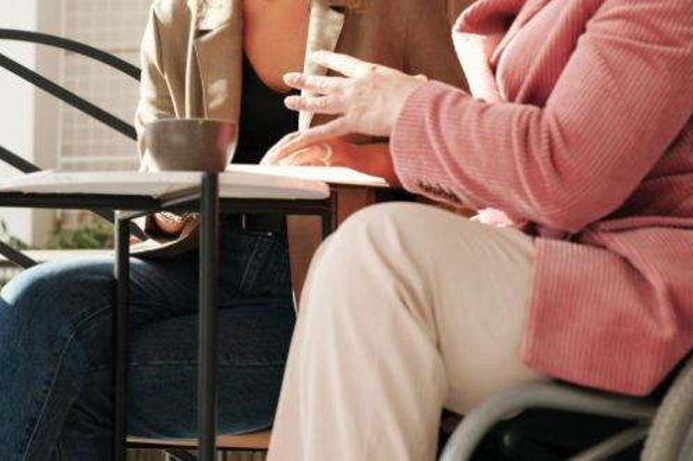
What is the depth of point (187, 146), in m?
1.53
